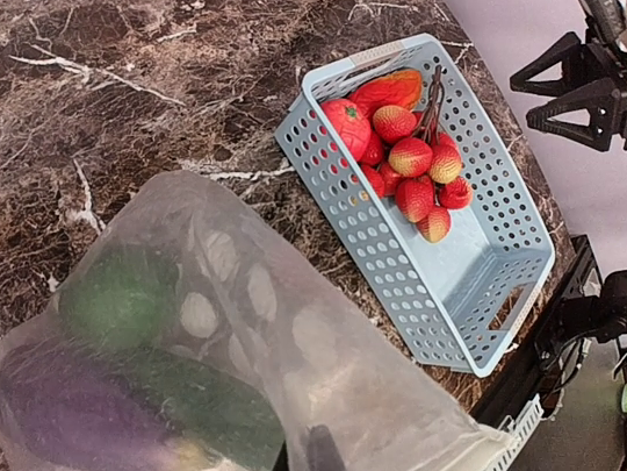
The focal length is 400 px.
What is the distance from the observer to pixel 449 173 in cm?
35.0

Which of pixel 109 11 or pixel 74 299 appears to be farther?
pixel 109 11

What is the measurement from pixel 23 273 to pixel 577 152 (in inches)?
31.44

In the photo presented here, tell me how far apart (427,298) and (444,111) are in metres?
0.23

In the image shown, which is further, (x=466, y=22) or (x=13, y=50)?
(x=466, y=22)

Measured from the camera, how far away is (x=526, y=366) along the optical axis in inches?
18.63

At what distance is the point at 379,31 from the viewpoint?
18.59 inches

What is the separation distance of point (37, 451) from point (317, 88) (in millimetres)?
346

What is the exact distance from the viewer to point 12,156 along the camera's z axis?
24.4cm

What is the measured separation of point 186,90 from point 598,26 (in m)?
0.34

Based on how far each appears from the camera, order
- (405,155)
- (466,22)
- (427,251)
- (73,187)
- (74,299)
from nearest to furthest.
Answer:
(74,299)
(73,187)
(405,155)
(427,251)
(466,22)

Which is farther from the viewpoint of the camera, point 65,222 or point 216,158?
point 216,158

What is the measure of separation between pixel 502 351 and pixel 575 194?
482mm

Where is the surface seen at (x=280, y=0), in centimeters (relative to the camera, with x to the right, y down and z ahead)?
(-3.6, -27.1, 40.5)

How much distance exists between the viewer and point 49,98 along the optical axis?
26.5cm

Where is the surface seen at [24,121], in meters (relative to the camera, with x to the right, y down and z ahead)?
(-0.231, -0.091, 0.252)

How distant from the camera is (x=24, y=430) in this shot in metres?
0.20

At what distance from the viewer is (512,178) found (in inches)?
16.04

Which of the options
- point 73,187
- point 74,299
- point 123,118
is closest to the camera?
point 74,299

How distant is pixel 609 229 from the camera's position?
0.61 m

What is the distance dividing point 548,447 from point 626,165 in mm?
479

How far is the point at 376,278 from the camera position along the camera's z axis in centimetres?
34.9

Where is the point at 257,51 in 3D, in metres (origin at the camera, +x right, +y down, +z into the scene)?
(-0.056, -0.186, 0.372)
